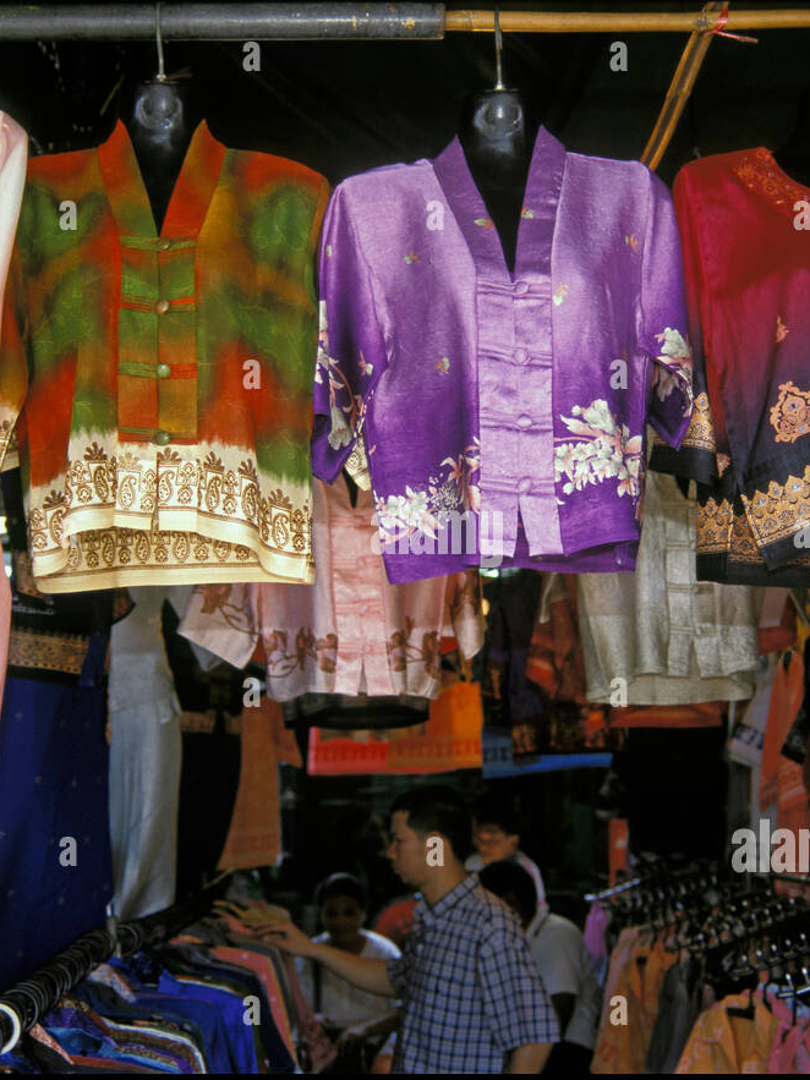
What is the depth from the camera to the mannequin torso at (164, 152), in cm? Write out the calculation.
Opposite edges: (137, 86), (163, 221)
Physical size parallel to the image plane ≈ 28.9 cm
Size in pixels = √((163 - 137)² + (221 - 86)²) = 137 px
Focal length ≈ 1380 px
Depth = focal length × physical size / size in pixels = 1380 × 28.9 / 137 = 291.1 cm
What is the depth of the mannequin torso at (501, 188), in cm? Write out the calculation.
Opposite edges: (464, 110), (514, 263)
Physical size parallel to the image plane ≈ 34.1 cm
Size in pixels = √((514 - 464)² + (263 - 110)²) = 161 px
Depth = focal length × physical size / size in pixels = 1380 × 34.1 / 161 = 292.3 cm
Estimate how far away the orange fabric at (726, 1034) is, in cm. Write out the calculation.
Opposite edges: (688, 1036), (777, 1036)
Physical size parallel to the image plane ≈ 25.5 cm
Size in pixels = 777 - 688 = 89 px
Depth = focal length × physical size / size in pixels = 1380 × 25.5 / 89 = 395.4 cm
